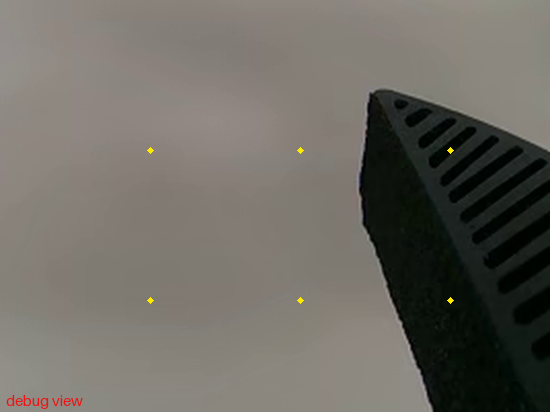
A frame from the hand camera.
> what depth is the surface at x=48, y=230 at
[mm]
Depth: 270 millimetres.
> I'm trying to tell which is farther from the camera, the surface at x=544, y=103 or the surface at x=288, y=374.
The surface at x=544, y=103 is deeper.
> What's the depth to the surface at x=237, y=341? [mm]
The surface at x=237, y=341 sits about 271 millimetres away.
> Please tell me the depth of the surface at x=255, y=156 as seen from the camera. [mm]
301 millimetres.
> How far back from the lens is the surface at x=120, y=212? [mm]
About 279 millimetres.
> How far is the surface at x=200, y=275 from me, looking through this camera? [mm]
Approximately 277 millimetres.
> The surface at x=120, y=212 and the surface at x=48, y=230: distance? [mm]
Just about 25 millimetres.
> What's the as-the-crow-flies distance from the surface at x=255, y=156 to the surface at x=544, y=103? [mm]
The distance is about 130 millimetres.
